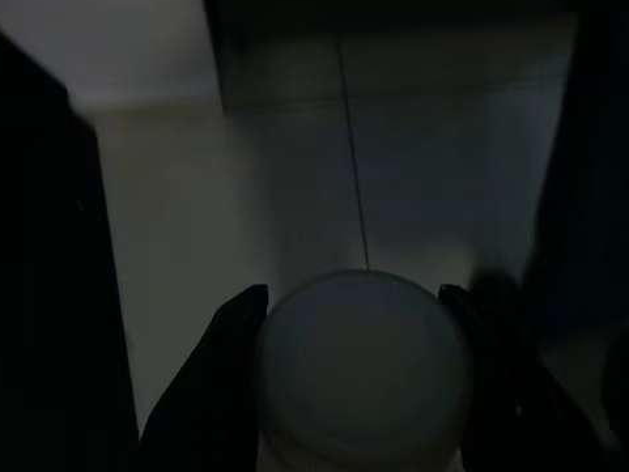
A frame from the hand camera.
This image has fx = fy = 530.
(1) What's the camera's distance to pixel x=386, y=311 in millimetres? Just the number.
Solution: 89
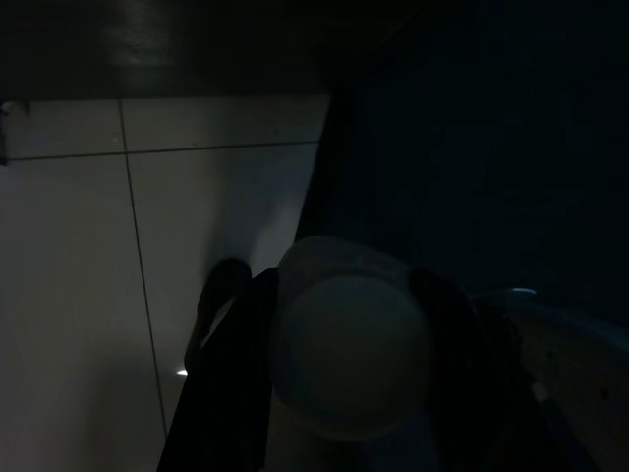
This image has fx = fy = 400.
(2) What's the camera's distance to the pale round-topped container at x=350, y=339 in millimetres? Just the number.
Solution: 88
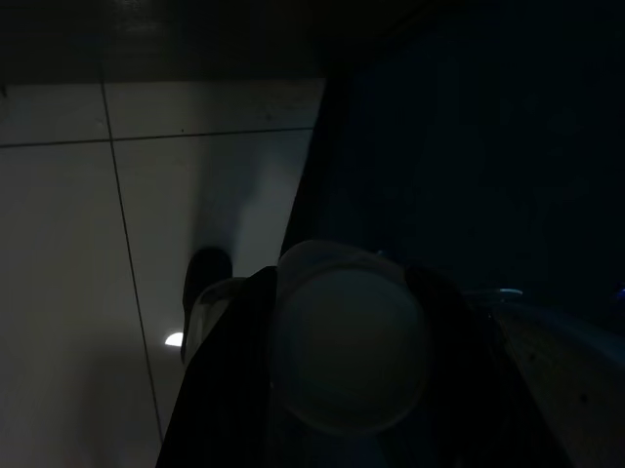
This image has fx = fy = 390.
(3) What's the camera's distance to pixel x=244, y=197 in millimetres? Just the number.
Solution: 603
